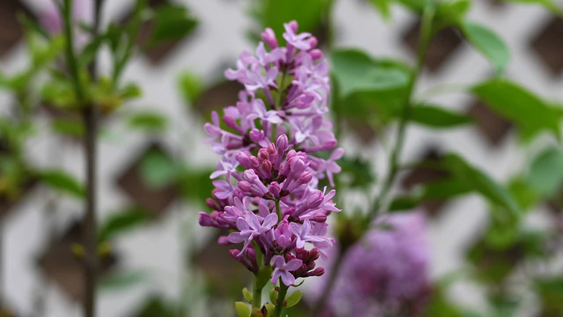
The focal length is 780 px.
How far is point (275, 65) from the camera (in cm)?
31.4
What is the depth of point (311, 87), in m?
0.31
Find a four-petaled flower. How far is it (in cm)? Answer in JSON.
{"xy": [251, 229], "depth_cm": 28.2}
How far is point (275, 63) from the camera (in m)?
0.31
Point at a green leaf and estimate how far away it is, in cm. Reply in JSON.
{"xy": [364, 72], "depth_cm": 40.0}
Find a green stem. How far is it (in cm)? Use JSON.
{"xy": [404, 111], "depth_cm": 43.8}
